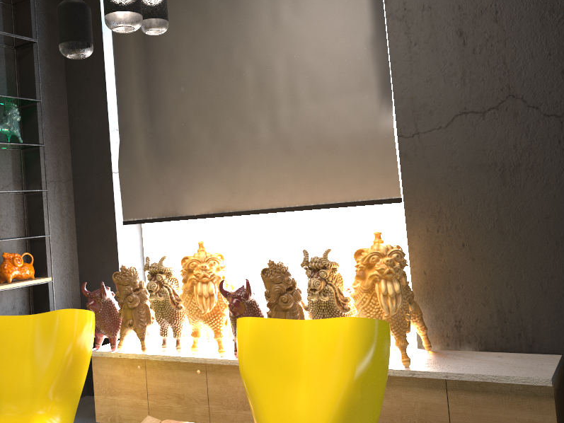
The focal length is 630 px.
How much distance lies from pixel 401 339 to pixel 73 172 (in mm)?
3075

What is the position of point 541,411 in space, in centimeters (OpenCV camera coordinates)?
(110, 84, 273)

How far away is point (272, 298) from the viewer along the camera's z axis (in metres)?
3.28

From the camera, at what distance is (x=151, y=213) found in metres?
4.56

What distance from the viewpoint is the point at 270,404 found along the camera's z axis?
8.23 feet

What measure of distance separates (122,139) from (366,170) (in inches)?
78.0

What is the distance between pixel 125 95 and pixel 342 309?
2.48 meters

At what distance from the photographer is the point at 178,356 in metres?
3.65

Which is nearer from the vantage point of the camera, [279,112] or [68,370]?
[68,370]

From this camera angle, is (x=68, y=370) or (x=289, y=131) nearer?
(x=68, y=370)

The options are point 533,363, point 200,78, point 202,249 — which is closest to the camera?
point 533,363

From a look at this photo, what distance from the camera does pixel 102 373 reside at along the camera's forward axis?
4009 millimetres

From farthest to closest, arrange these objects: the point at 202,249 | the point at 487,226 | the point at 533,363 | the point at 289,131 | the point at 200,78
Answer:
the point at 200,78
the point at 289,131
the point at 202,249
the point at 487,226
the point at 533,363

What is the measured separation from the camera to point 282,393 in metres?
2.52

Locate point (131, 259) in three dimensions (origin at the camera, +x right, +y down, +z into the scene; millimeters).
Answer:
(-1161, 373, 4853)

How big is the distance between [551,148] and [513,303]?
776 mm

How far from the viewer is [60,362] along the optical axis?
3.28 meters

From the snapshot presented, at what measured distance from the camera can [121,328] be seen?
153 inches

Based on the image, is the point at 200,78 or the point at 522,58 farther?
the point at 200,78

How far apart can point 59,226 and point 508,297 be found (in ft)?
10.8

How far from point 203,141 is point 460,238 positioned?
1887 mm

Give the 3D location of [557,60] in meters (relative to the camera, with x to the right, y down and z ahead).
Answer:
(1.31, -0.72, 2.97)

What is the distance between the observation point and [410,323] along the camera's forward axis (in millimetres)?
3076
